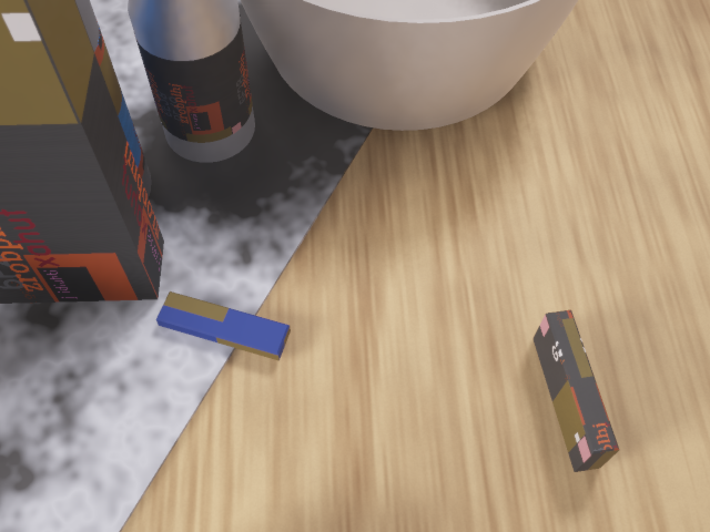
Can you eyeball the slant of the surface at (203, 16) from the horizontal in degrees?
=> 67
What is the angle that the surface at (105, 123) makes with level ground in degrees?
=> 90
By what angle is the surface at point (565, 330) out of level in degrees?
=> 0
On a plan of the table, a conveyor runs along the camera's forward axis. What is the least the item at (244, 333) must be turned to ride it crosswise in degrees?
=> 17
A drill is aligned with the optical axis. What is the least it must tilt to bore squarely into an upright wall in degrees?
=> 60
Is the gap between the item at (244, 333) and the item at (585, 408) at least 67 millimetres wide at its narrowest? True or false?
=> True.
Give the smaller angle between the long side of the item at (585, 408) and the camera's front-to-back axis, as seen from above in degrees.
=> 11
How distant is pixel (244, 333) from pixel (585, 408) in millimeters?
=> 137
